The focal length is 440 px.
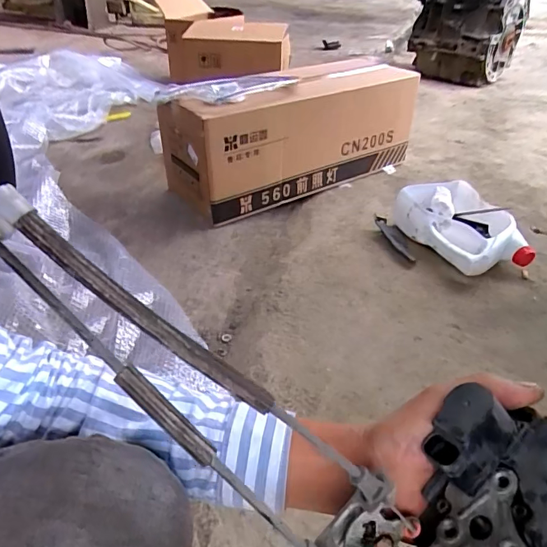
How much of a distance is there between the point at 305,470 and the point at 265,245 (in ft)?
2.94

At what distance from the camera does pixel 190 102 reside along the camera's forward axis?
101.9cm

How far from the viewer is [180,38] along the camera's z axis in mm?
1730

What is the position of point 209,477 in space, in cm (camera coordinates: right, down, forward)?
(-4.2, 13.3, 29.0)

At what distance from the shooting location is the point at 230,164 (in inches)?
42.75

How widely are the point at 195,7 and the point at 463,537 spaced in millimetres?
2333

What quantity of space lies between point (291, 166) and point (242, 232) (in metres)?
0.22

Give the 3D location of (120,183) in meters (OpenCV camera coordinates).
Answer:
(-0.504, -0.296, 1.458)

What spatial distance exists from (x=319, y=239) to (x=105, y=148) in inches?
37.30

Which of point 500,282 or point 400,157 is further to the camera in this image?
point 400,157

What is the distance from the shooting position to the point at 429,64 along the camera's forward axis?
2.34 m

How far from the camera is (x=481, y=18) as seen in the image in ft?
6.65

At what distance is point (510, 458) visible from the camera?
24.5 cm

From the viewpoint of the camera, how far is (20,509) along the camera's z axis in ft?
0.64

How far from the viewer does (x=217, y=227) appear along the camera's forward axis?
3.825 feet

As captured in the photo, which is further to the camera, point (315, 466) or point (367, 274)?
point (367, 274)

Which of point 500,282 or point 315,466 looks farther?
point 500,282

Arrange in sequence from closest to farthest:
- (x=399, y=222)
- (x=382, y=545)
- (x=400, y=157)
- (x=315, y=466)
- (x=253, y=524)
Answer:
(x=382, y=545) < (x=315, y=466) < (x=253, y=524) < (x=399, y=222) < (x=400, y=157)

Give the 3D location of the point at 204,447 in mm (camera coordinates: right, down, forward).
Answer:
(-32, 81, 206)

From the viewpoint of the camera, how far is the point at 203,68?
168.9 centimetres

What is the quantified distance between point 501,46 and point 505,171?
3.286 feet

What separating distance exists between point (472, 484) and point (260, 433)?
0.415 feet

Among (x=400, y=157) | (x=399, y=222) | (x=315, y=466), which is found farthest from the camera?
(x=400, y=157)
